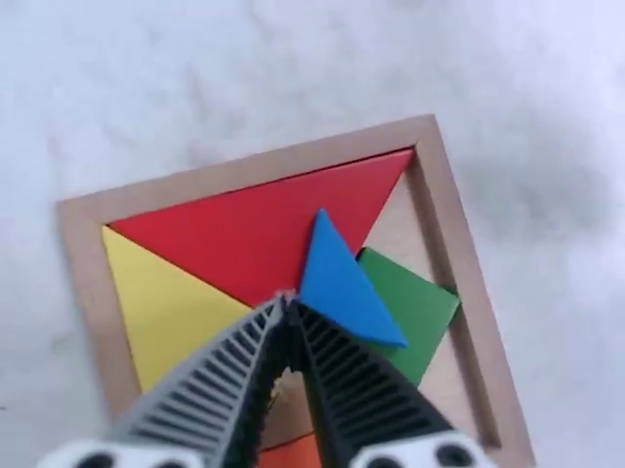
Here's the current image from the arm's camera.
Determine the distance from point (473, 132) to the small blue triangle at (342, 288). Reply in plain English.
About 7.2 centimeters.
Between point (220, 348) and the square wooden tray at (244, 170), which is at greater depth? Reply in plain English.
The square wooden tray at (244, 170) is the farther one.
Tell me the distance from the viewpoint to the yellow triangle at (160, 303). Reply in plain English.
Its depth is about 12.2 centimeters.
